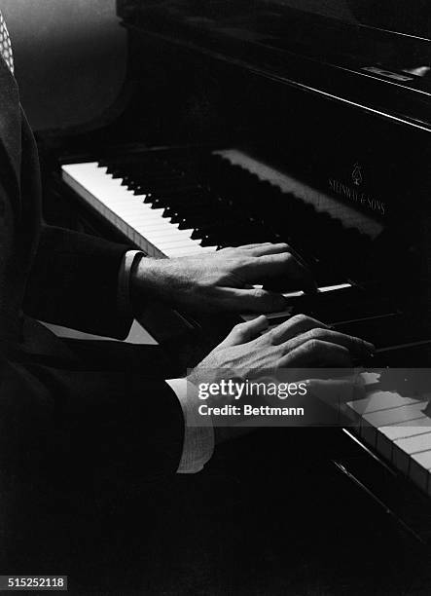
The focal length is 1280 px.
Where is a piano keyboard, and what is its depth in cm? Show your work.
Location: (130, 212)
Opposite edges: (64, 166), (202, 253)
Size in pixels = sqrt((202 - 64)**2 + (253 - 166)**2) = 163 px
True size ~ 22.6 cm
Depth = focal length * true size / size in pixels = 1280 * 22.6 / 163 = 177.5 cm
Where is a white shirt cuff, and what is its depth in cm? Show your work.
Location: (192, 433)
Opposite edges: (183, 379), (199, 470)
Size in pixels = sqrt((199 - 183)**2 + (470 - 379)**2) = 92 px
True size ~ 9.9 cm
Depth = focal length * true size / size in pixels = 1280 * 9.9 / 92 = 137.7 cm
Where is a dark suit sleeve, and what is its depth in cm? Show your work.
Location: (77, 282)
Opposite edges: (42, 228), (119, 338)
Size in pixels = sqrt((119 - 42)**2 + (338 - 228)**2) = 134 px
True size ~ 17.8 cm
Depth = focal length * true size / size in pixels = 1280 * 17.8 / 134 = 170.0 cm
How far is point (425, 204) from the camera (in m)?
1.337
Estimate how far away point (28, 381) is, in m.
1.322
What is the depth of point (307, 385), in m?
1.275
